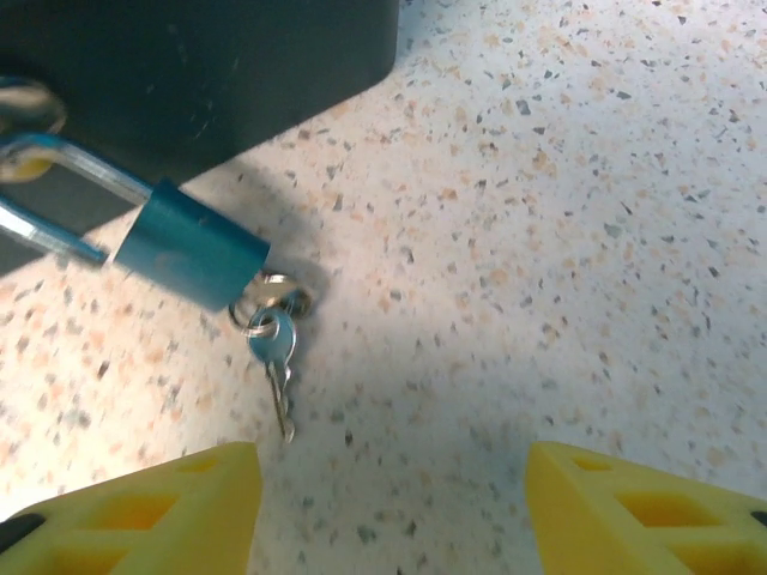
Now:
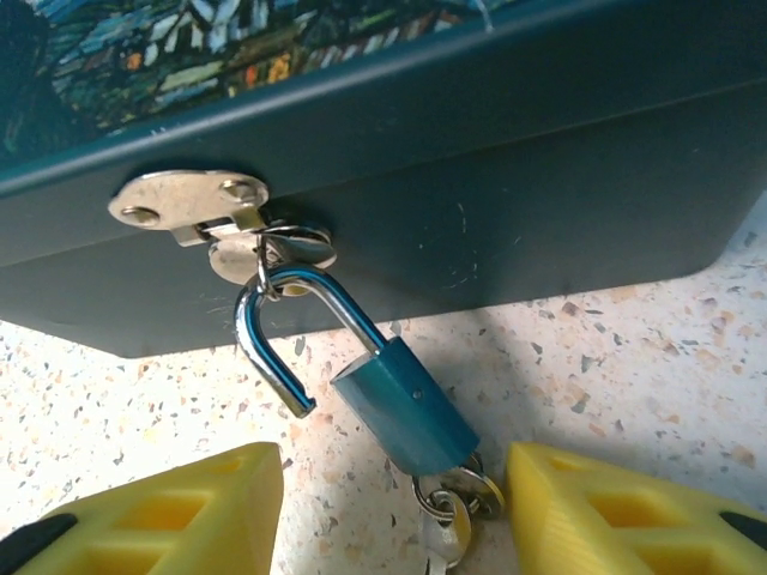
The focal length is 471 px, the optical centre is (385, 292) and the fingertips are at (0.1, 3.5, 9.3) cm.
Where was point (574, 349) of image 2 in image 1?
[318, 164]
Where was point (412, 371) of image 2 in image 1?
[190, 204]
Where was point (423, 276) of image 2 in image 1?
[167, 129]
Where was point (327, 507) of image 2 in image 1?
[163, 382]
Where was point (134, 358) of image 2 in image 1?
out of view
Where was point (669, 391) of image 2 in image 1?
[394, 169]
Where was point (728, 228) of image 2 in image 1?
[390, 32]
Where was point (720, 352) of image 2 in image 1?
[416, 130]
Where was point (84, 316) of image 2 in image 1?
out of view
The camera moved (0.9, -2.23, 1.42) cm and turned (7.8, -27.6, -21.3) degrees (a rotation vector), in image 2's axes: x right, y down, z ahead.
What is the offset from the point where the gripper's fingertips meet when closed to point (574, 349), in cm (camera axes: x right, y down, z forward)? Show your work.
In image 1: (318, 164)
Lens distortion: small
Corrected for the turn = (318, 164) rotated by (-7.8, 27.6, 21.3) degrees = (588, 252)
Parallax in y = 252 - 349 = -97 px
Pixels from centre = 252 - 292 = -40 px
Depth = (focal length × move down - pixels from centre × move ahead) / parallax = (471 × (-2.23) - (-40) × 1.42) / (-97) = (-1050.33 - (-56.8)) / (-97) = -993.53 / (-97) = 10.2 cm
Right of the camera = (x - centre x) × depth / focal length = (574 - 385) × 10.2 / 471 = 4.1 cm
Down from the camera = (y - centre y) × depth / focal length = (349 - 292) × 10.2 / 471 = 1.2 cm
From the fingertips = (right, down, depth) - fingertips = (4.1, 1.2, 10.2) - (0.1, 3.5, 9.3) = (4.0, -2.3, 0.9) cm
Between the fingers? no
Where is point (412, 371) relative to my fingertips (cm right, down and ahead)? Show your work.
In image 1: (190, 204)
Lens distortion: small
Corrected for the turn = (190, 204) rotated by (-7.8, 27.6, 21.3) degrees = (454, 253)
Parallax in y = 253 - 371 = -118 px
Pixels from centre = 253 - 292 = -39 px
Depth = (focal length × move down - pixels from centre × move ahead) / parallax = (471 × (-2.23) - (-39) × 1.42) / (-118) = (-1050.33 - (-55.38)) / (-118) = -994.95 / (-118) = 8.4 cm
Right of the camera = (x - centre x) × depth / focal length = (412 - 385) × 8.4 / 471 = 0.5 cm
Down from the camera = (y - centre y) × depth / focal length = (371 - 292) × 8.4 / 471 = 1.4 cm
From the fingertips = (right, down, depth) - fingertips = (0.5, 1.4, 8.4) - (0.1, 3.5, 9.3) = (0.4, -2.1, -0.9) cm
Between the fingers? no
